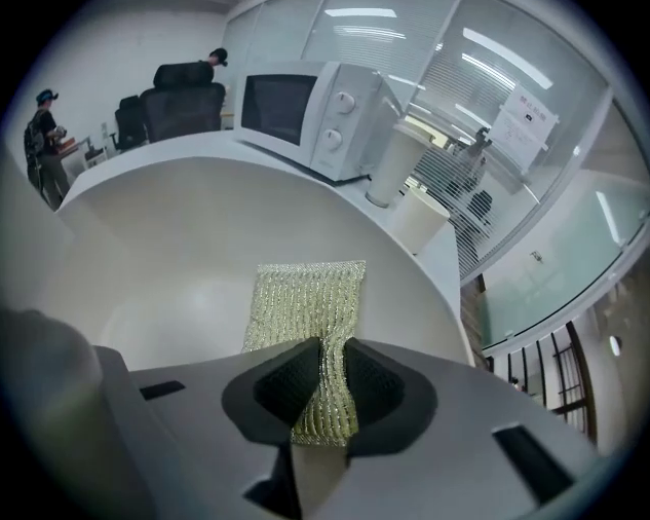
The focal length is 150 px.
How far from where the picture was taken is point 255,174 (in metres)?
0.111

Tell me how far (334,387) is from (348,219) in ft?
0.412

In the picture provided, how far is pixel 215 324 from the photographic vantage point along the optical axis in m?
0.105

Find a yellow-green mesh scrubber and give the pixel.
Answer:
(303, 309)

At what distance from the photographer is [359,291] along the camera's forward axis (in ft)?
0.384

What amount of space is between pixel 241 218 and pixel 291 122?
1.069 ft

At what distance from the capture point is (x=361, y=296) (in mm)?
116

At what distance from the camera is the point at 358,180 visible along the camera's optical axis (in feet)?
1.421

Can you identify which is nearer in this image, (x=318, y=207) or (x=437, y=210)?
(x=318, y=207)

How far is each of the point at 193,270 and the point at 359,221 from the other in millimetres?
152

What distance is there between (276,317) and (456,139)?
1.303 metres

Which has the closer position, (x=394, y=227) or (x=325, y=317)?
(x=325, y=317)

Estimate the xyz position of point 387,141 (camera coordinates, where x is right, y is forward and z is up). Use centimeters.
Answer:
(17.8, 36.8, 34.5)

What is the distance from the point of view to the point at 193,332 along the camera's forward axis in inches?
3.76

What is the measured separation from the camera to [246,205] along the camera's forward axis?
0.123 metres

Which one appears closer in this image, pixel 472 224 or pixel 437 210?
pixel 437 210

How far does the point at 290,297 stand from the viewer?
0.124 metres

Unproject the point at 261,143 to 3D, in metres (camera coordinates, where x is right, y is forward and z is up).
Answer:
(-0.183, 0.367, 0.330)
